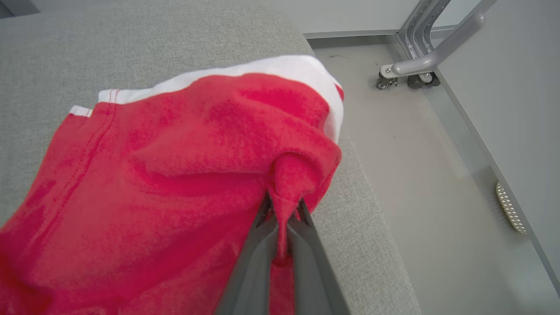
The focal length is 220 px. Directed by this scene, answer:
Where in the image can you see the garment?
(175,175)

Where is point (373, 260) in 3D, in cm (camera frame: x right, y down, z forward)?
(7.2, 8.0, 16.2)

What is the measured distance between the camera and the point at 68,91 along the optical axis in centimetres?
16.6

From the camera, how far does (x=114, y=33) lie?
0.660 feet

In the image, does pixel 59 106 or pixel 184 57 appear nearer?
pixel 59 106

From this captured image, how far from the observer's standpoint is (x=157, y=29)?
21.4 cm

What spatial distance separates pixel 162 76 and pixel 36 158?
0.355 feet

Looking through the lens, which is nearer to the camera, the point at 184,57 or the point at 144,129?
the point at 144,129

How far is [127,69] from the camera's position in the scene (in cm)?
18.6

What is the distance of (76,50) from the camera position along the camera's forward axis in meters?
0.184

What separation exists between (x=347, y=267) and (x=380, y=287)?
28 millimetres

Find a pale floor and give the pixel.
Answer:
(420, 153)

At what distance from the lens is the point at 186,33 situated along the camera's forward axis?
8.66 inches

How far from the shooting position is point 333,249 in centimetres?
16.2

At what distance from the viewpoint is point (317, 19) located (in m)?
0.644

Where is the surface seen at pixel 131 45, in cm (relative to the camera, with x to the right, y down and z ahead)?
(-13.9, -10.4, 19.8)

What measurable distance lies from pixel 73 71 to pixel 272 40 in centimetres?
18.8

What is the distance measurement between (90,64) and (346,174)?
24.0 centimetres

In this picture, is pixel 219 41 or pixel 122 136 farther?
pixel 219 41
